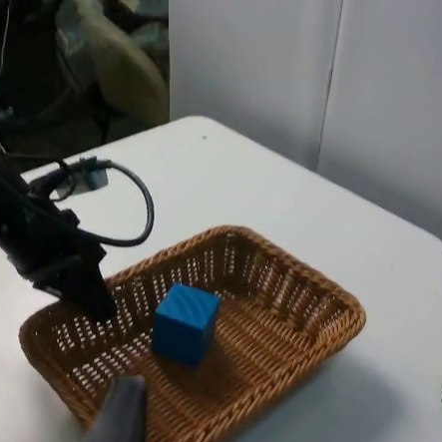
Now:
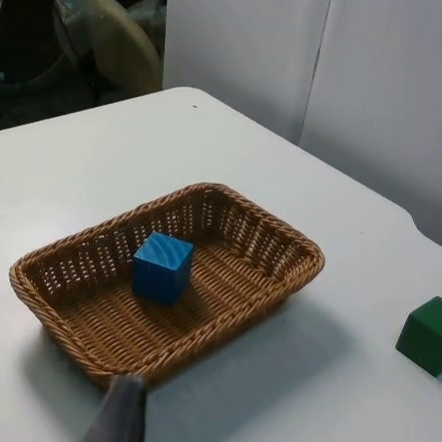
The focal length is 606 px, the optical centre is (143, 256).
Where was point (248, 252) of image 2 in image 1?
[276, 303]
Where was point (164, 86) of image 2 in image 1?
[171, 116]
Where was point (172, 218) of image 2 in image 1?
[192, 265]
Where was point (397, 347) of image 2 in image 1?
out of view
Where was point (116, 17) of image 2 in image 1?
[119, 44]
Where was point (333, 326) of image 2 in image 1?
[375, 378]
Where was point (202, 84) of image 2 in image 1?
[210, 112]
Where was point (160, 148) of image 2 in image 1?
[172, 186]
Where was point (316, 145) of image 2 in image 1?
[337, 170]
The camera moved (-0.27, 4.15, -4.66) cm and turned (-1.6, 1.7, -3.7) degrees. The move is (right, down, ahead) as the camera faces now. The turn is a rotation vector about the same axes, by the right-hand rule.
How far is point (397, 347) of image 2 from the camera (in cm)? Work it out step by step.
In image 1: out of view, so can't triangulate
Depth: about 64.0 cm
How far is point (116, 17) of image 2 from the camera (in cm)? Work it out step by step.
In image 1: (119, 44)
Lens distortion: small
Without the rotation = (119, 44) rotated by (1.6, -1.7, 3.7) degrees = (115, 23)
Parallax in y = 23 - 17 = 6 px, too small to triangulate
Depth: about 189.5 cm
